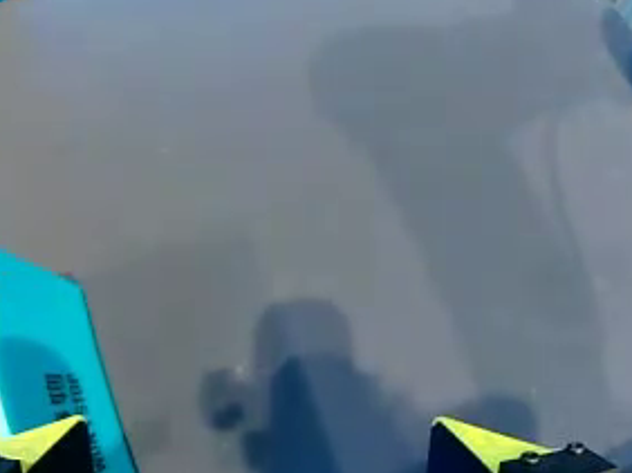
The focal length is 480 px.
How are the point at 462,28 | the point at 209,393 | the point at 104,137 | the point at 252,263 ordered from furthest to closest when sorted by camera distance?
the point at 462,28
the point at 104,137
the point at 252,263
the point at 209,393

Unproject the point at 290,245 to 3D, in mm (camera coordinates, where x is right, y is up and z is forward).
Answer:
(-19, -7, 358)

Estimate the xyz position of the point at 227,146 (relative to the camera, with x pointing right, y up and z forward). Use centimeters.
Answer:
(-7.2, 7.4, 38.1)

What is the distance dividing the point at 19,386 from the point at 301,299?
0.204 metres

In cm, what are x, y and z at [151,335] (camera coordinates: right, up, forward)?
(-12.3, -7.5, 33.7)

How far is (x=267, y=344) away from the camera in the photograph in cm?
33.7

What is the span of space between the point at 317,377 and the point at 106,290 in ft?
0.582

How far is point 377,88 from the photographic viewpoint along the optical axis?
0.398 metres

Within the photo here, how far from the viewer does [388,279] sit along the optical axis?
0.352 m

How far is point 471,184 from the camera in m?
0.374

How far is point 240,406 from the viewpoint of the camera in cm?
32.4

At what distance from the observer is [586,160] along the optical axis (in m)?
0.383

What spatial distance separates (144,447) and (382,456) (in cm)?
17.6

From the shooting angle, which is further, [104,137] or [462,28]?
[462,28]

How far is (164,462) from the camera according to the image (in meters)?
0.310

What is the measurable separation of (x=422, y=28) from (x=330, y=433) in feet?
1.205

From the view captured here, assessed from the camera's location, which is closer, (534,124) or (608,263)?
(608,263)

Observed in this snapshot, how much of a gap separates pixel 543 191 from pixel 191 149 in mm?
301

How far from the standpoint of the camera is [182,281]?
35.0cm

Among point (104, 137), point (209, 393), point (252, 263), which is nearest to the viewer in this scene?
point (209, 393)

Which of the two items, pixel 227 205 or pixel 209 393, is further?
pixel 227 205

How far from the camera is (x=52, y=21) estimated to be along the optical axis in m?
0.431
